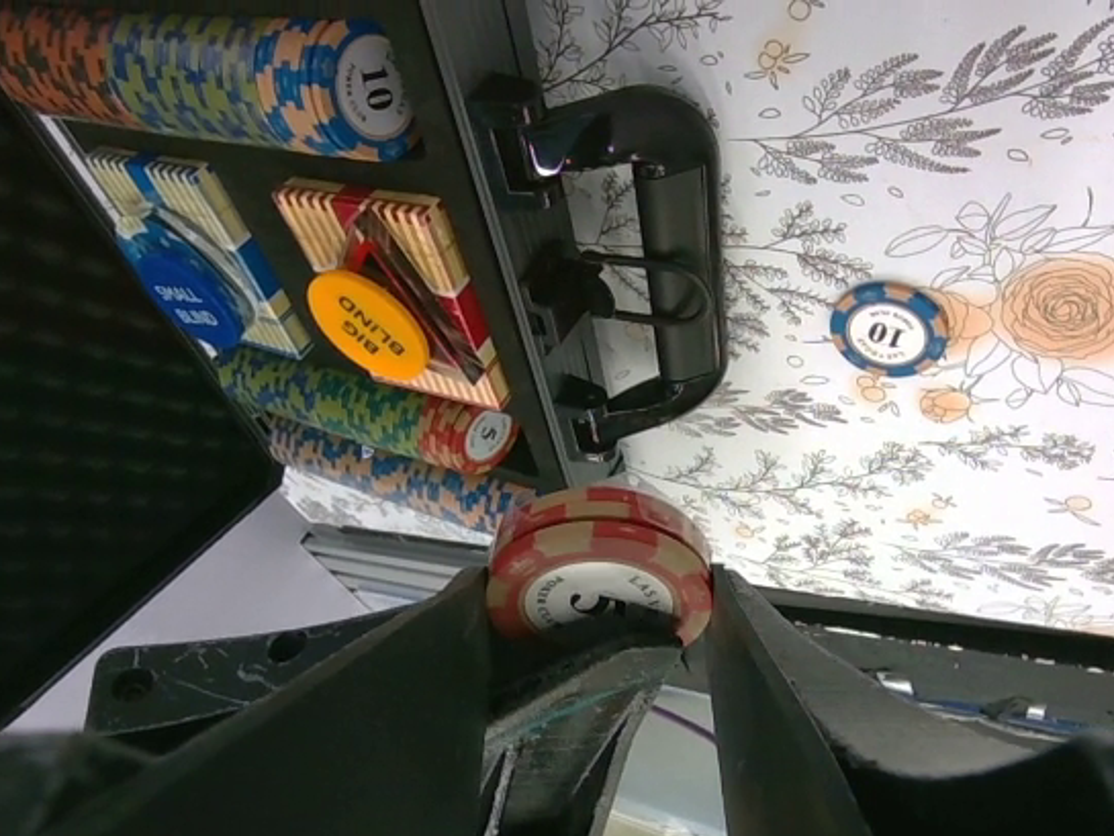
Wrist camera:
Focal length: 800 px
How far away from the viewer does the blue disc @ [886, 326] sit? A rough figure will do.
roughly 28 centimetres
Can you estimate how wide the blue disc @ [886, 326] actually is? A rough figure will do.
roughly 4 centimetres
